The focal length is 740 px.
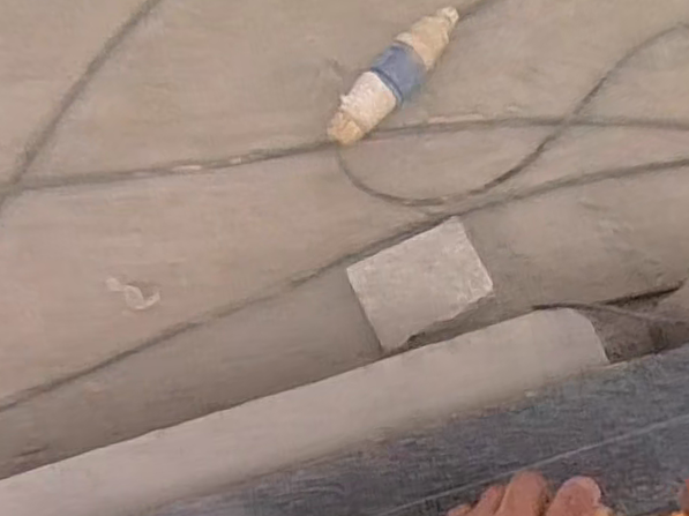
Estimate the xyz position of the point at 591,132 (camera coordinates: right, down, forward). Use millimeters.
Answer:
(269, -137, 795)

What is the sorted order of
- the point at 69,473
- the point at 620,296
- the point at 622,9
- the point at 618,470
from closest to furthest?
the point at 618,470, the point at 69,473, the point at 620,296, the point at 622,9

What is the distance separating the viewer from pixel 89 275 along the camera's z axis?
82.1cm

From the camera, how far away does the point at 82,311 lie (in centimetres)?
81.6

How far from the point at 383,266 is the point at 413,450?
0.246m

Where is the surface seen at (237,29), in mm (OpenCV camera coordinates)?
(-121, -262, 886)

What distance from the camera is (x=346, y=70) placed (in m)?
0.865

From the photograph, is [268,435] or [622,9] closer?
[268,435]

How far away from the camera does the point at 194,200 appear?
830 millimetres

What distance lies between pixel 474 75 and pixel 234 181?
0.292 m

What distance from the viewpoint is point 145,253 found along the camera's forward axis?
0.820 metres

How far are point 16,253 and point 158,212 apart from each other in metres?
0.160

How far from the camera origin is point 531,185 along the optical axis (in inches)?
31.15

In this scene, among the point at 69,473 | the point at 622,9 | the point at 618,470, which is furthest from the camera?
the point at 622,9

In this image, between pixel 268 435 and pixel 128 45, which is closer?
pixel 268 435

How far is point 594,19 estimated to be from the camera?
0.832 metres

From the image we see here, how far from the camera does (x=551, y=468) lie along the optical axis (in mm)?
520

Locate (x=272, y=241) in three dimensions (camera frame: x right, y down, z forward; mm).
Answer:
(-76, -17, 814)

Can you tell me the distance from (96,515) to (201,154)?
40.4 centimetres

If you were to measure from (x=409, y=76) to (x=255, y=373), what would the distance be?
1.170 feet

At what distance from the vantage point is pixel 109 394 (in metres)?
0.750

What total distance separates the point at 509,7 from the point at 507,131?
157mm
